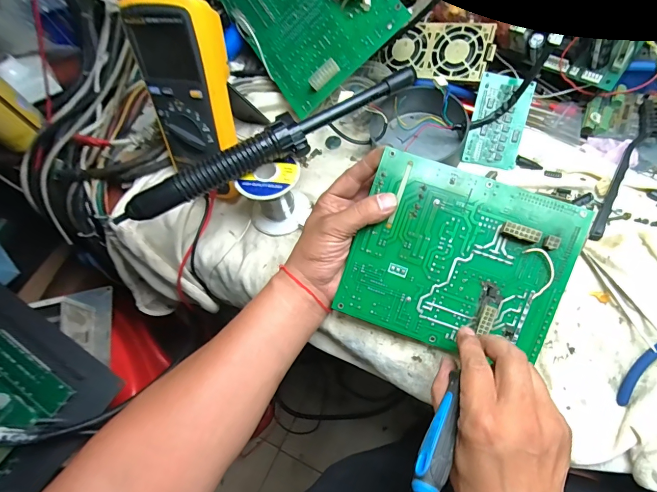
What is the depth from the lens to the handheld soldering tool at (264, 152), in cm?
35.2
